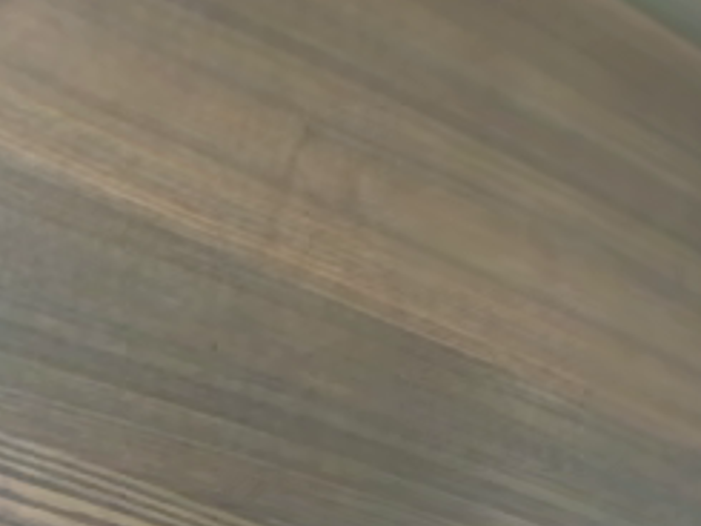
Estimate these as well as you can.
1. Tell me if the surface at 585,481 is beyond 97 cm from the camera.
No.
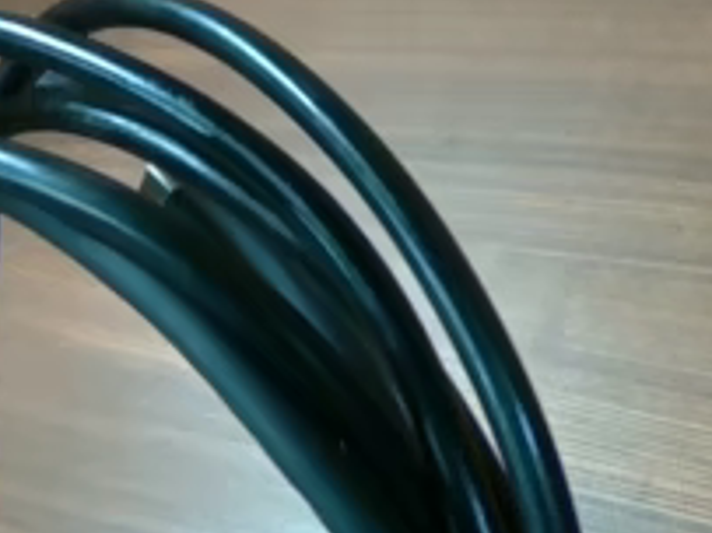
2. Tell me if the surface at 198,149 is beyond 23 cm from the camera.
No.
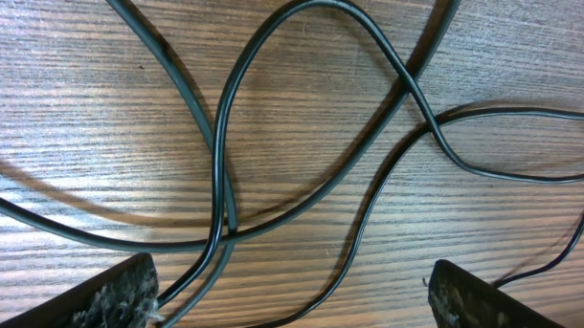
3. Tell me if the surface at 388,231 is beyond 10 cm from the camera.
Yes.
